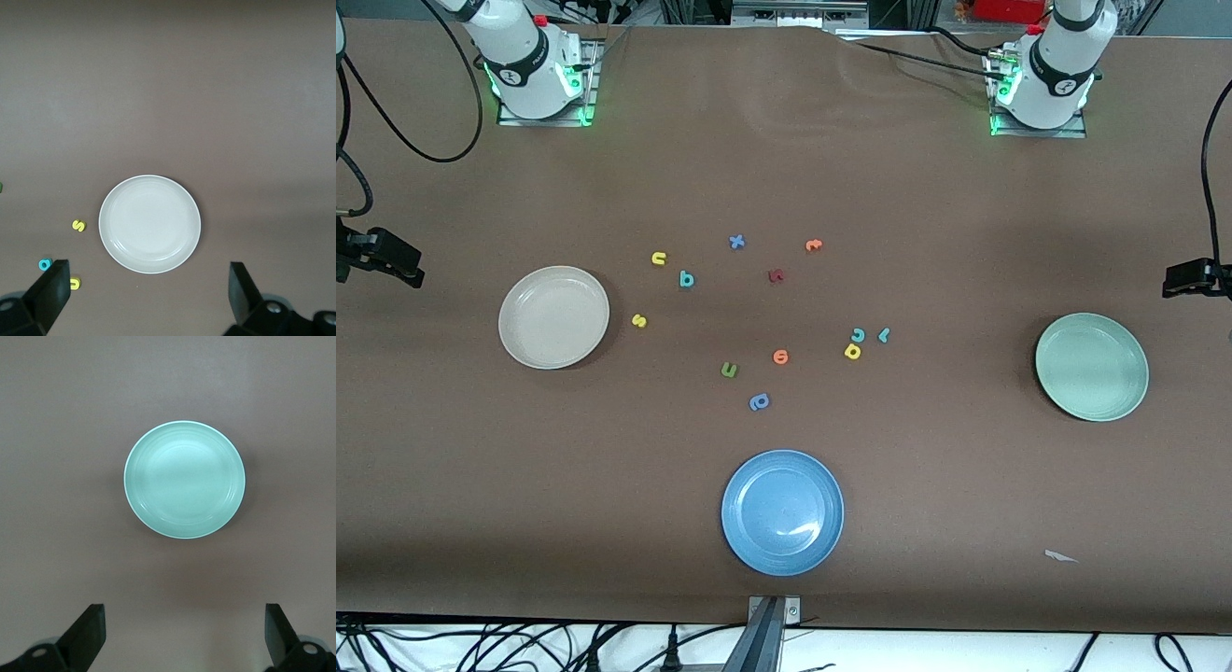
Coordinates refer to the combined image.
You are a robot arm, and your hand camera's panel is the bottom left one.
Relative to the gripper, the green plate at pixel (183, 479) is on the left.
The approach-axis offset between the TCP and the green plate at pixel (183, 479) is 30.8 cm.
